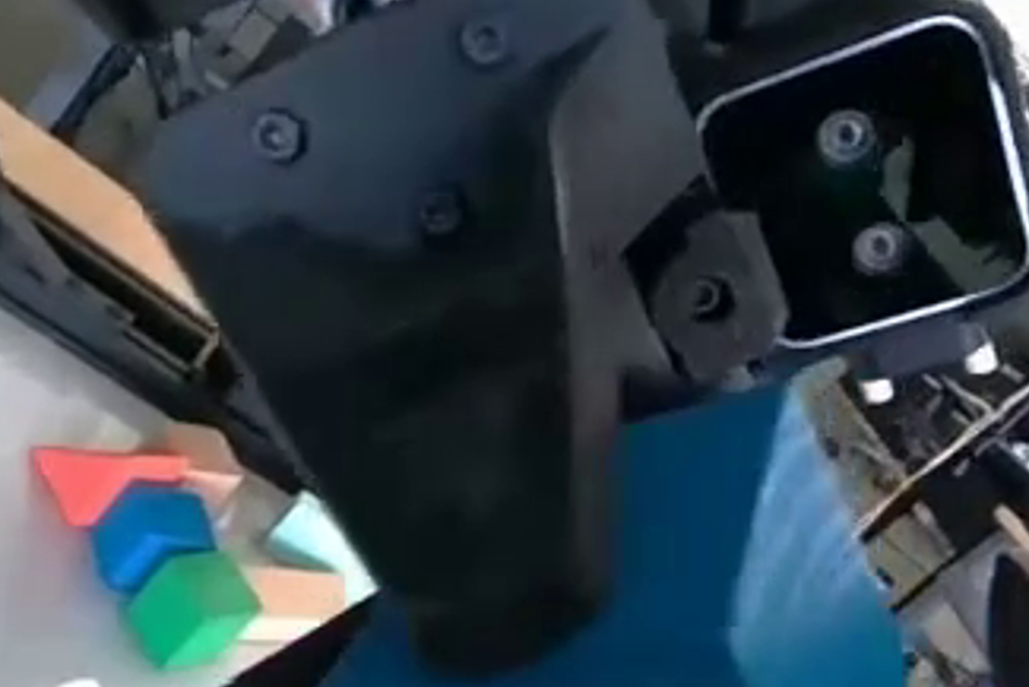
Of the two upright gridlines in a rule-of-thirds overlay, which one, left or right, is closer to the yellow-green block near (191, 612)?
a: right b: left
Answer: b
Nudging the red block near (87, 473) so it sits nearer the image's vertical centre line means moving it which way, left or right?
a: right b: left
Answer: a
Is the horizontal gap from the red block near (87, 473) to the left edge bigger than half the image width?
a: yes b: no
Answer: b
